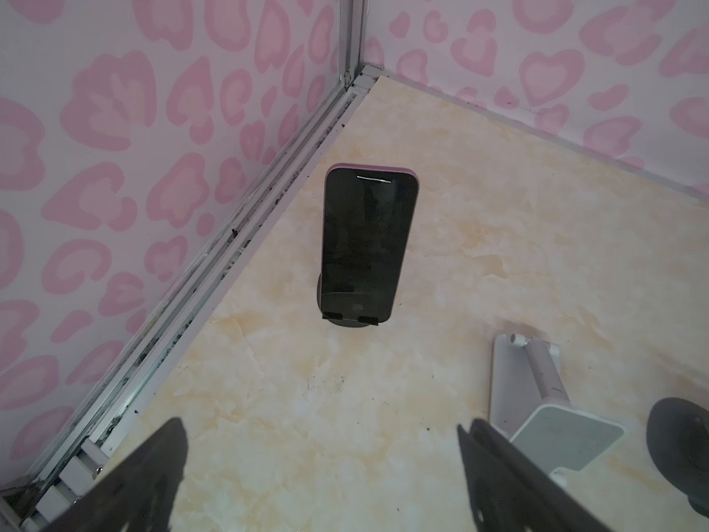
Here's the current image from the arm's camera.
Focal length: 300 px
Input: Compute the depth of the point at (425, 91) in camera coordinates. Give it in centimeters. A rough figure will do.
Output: approx. 51 centimeters
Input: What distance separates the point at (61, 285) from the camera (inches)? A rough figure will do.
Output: approx. 10 inches
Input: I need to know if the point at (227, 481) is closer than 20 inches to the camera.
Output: yes
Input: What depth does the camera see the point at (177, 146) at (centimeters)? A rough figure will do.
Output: approx. 30 centimeters
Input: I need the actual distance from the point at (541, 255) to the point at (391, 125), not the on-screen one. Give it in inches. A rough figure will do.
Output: approx. 10 inches
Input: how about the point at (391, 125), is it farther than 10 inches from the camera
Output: yes
